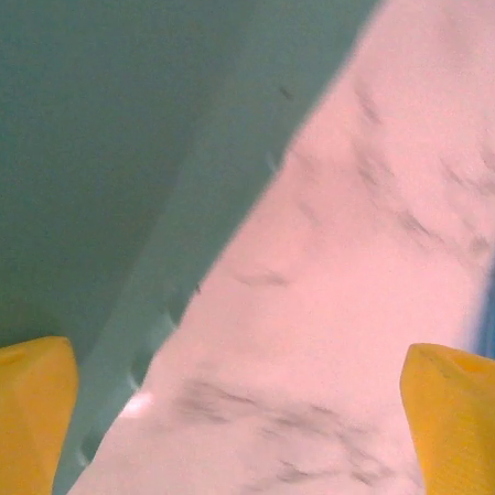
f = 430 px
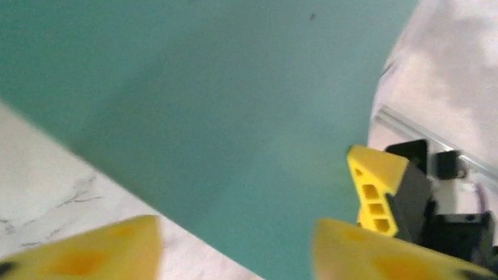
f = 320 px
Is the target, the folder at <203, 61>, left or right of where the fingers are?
left
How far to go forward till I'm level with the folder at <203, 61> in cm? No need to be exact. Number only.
5
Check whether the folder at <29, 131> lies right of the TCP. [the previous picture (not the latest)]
No.
